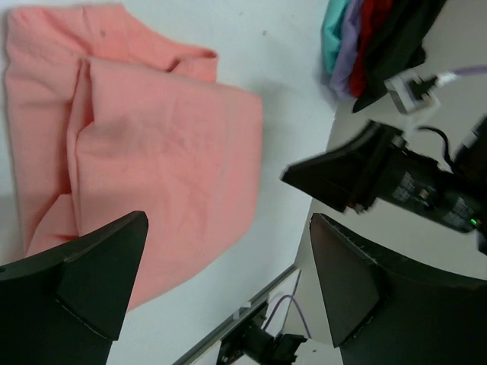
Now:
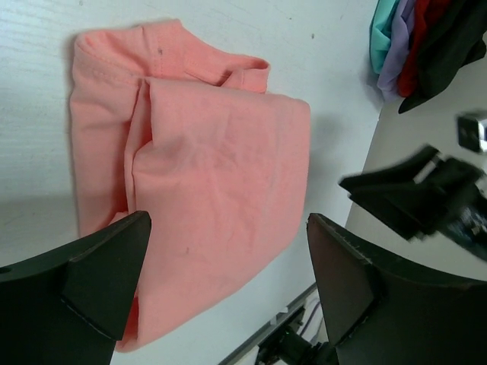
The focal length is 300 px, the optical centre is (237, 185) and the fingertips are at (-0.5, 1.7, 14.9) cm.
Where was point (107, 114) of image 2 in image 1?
[47, 92]
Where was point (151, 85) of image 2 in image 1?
[91, 64]
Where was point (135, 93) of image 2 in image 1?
[76, 73]
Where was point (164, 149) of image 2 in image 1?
[108, 130]
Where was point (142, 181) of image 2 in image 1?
[86, 162]
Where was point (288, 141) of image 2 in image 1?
[238, 130]
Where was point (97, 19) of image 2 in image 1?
out of view
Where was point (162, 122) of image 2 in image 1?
[104, 102]
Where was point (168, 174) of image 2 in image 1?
[113, 156]
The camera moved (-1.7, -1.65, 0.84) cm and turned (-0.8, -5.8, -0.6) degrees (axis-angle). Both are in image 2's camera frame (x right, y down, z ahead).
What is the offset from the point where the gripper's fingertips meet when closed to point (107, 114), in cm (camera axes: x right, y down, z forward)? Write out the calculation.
Match in image 1: (47, 92)
Lens distortion: small
Corrected for the turn = (47, 92) rotated by (0.8, 5.8, 0.6) degrees = (87, 91)
Parallax in y = 91 - 114 = -23 px
Pixels from centre = 91 - 185 = -94 px
Depth = (focal length × move down - pixels from centre × move ahead) / parallax = (300 × (-1.65) - (-94) × 0.84) / (-23) = (-495 - (-78.96)) / (-23) = -416.04 / (-23) = 18.1 cm
Right of the camera = (x - centre x) × depth / focal length = (107 - 237) × 18.1 / 300 = -7.8 cm
Down from the camera = (y - centre y) × depth / focal length = (114 - 185) × 18.1 / 300 = -4.3 cm
Offset = (right, down, depth) - fingertips = (-7.8, -4.3, 18.1) - (-0.5, 1.7, 14.9) = (-7.3, -6.0, 3.2) cm
Between the fingers? no
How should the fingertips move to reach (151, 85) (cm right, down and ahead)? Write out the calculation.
Match in image 1: (91, 64)
Lens distortion: small
Corrected for the turn = (91, 64) rotated by (0.8, 5.8, 0.6) degrees = (127, 63)
Parallax in x = 127 - 151 = -24 px
Pixels from centre = 127 - 237 = -110 px
Depth = (focal length × move right - pixels from centre × move ahead) / parallax = (300 × (-1.7) - (-110) × 0.84) / (-24) = (-510 - (-92.4)) / (-24) = -417.6 / (-24) = 17.4 cm
Right of the camera = (x - centre x) × depth / focal length = (151 - 237) × 17.4 / 300 = -5.0 cm
Down from the camera = (y - centre y) × depth / focal length = (85 - 185) × 17.4 / 300 = -5.8 cm
Offset = (right, down, depth) - fingertips = (-5.0, -5.8, 17.4) - (-0.5, 1.7, 14.9) = (-4.5, -7.5, 2.5) cm
Between the fingers? no
